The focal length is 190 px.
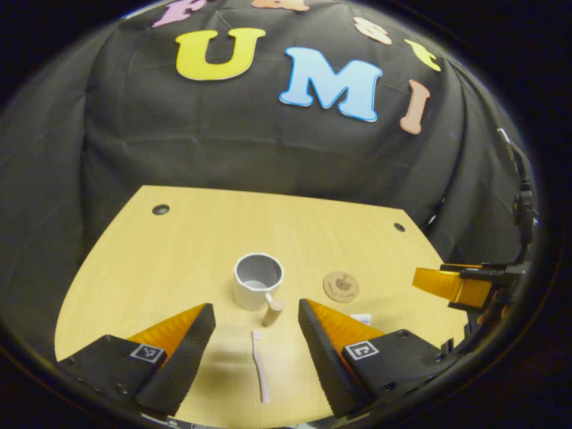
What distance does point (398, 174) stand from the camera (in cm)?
91.5

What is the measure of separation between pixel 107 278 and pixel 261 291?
33.4 cm

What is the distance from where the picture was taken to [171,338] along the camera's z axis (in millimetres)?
74

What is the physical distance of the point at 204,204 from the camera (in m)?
0.555

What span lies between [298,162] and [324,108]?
0.305m

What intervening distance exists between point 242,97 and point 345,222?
26.54 inches

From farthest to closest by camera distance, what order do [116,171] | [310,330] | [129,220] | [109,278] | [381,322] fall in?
[116,171]
[129,220]
[381,322]
[109,278]
[310,330]

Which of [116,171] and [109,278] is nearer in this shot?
[109,278]

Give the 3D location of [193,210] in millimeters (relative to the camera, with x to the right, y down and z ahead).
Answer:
(-275, -14, 515)

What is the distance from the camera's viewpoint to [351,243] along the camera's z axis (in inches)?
21.83

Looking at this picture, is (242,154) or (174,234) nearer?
(174,234)

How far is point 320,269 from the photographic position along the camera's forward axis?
1.455 ft

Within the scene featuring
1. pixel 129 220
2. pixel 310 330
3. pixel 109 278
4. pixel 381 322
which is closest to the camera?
pixel 310 330

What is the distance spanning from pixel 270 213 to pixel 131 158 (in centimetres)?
72.3

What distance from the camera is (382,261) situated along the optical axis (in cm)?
52.1

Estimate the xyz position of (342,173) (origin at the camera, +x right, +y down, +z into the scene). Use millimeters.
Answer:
(280, -221, 874)

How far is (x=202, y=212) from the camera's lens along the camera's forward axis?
518 millimetres

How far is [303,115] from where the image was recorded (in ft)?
2.250

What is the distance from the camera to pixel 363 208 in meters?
0.766

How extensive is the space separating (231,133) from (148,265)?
644 mm

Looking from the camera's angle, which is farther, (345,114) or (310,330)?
(345,114)

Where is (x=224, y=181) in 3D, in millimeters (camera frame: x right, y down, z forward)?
(-273, -172, 810)

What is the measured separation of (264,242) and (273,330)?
0.255 m
